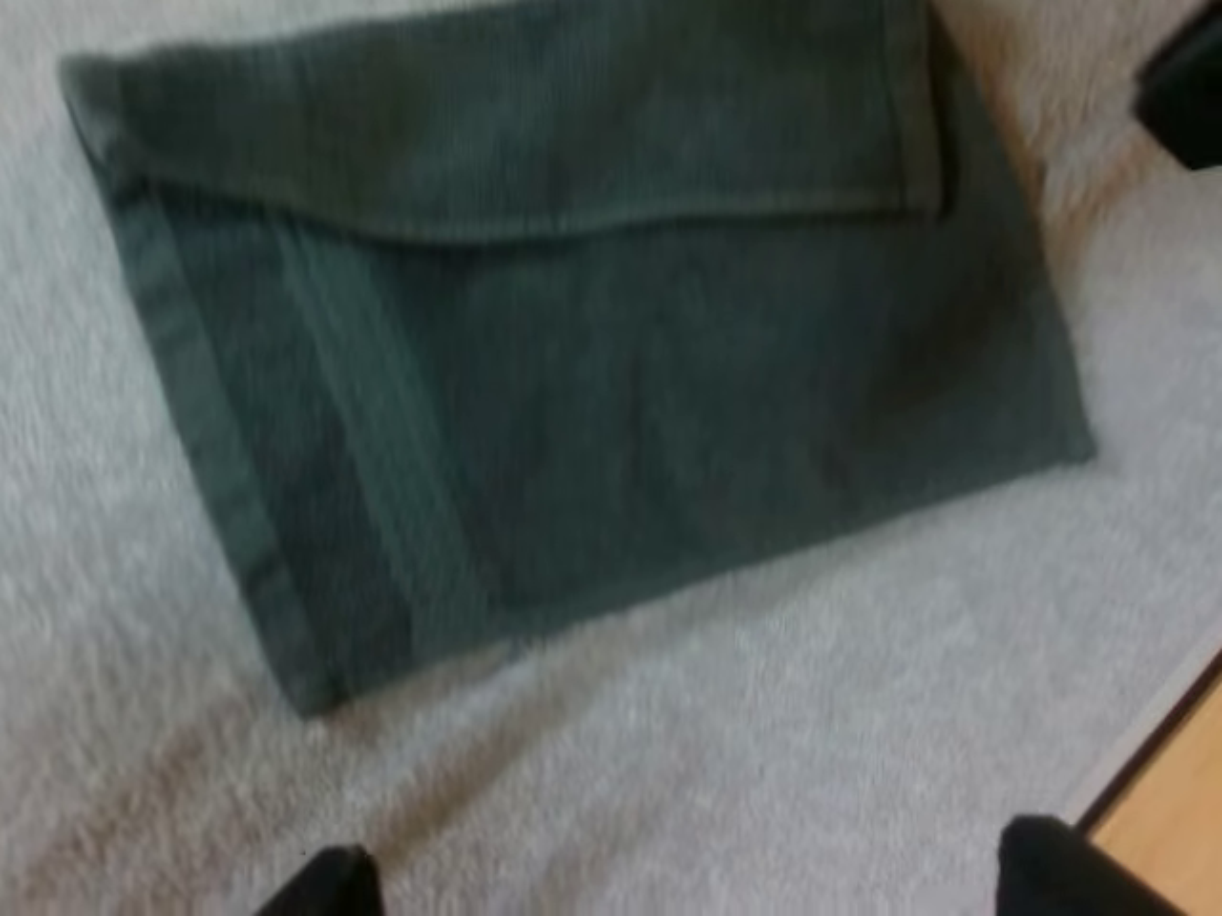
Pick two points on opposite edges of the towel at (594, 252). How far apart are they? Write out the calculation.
Actual size ≈ 27.8 cm
Endpoints: (164, 396), (988, 122)
Apparent size = √((988 − 164)² + (396 − 122)²) = 868 px
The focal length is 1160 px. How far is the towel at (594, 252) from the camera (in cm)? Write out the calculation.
Depth = focal length × actual size ÷ apparent size = 1160 × 27.8 ÷ 868 = 37.2 cm
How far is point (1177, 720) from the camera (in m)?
0.374
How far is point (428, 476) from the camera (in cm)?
34.9
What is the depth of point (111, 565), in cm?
33.4
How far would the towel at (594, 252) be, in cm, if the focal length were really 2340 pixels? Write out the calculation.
Depth = focal length × actual size ÷ apparent size = 2340 × 27.8 ÷ 868 = 74.9 cm
